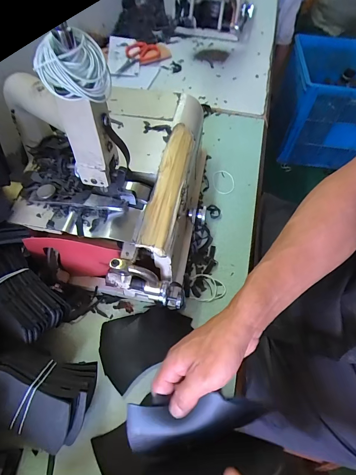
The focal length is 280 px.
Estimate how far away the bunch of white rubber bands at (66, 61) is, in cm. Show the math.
Opposite edges: (33, 66), (108, 66)
Actual span ≈ 6.7 cm
Apparent span = 108 - 33 = 75 px
Distance = focal length * actual span / apparent span = 280 * 6.7 / 75 = 25.0 cm
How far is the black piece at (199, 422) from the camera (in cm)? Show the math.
Opposite edges: (127, 437), (263, 406)
Actual span ≈ 14.4 cm
Apparent span = sqrt((263 - 127)^2 + (437 - 406)^2) = 139 px
Distance = focal length * actual span / apparent span = 280 * 14.4 / 139 = 29.0 cm
